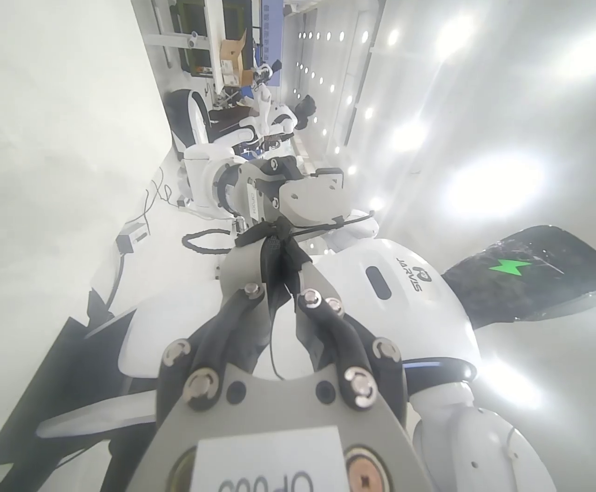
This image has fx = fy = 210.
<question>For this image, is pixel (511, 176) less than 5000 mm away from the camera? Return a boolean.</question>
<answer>True</answer>
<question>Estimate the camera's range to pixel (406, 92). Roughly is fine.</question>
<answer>Roughly 159 in from the viewpoint.</answer>
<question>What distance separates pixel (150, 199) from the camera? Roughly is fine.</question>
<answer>Depth: 67 in.</answer>
